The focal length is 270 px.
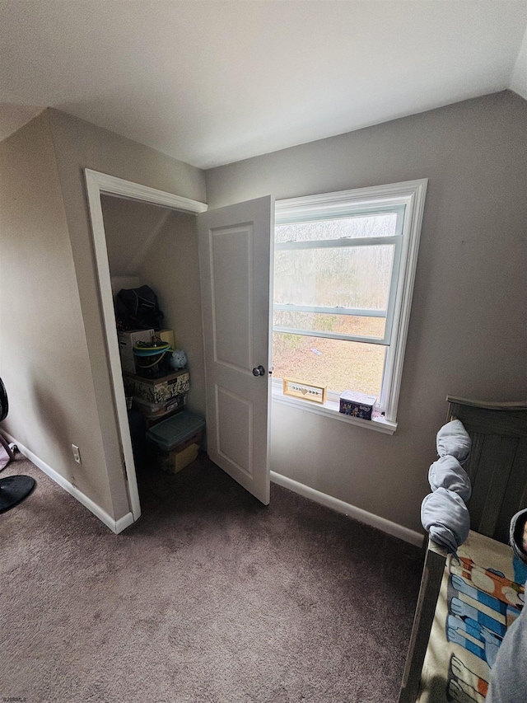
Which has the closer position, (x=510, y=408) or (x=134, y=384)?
(x=510, y=408)

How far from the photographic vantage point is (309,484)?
1929 mm

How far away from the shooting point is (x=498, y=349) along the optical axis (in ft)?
3.95

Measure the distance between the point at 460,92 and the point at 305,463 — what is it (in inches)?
80.1

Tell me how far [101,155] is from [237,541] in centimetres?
220

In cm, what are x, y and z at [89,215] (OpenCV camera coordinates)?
(-83, -65, 130)

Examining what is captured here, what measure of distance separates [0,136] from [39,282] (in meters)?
0.71

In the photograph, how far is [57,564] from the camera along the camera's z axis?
1.48 m

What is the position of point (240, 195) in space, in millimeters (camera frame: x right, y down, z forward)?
(-156, -1033, 1810)

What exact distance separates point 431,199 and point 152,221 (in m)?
1.89

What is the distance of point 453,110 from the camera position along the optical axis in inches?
44.7

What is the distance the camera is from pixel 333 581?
1408mm

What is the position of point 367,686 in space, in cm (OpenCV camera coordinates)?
(40, 129, 105)

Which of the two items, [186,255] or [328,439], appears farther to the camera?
[186,255]

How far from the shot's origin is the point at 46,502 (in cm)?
187

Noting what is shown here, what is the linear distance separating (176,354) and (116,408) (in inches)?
31.4

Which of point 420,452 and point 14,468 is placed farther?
point 14,468

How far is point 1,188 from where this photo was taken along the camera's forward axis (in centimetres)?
148

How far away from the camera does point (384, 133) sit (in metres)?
1.30

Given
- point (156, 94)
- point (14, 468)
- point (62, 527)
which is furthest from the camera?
point (14, 468)

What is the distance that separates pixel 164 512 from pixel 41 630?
2.33ft

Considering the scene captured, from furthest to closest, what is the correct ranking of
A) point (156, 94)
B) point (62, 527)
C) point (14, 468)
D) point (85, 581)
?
point (14, 468)
point (62, 527)
point (85, 581)
point (156, 94)

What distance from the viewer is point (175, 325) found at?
2.38 meters
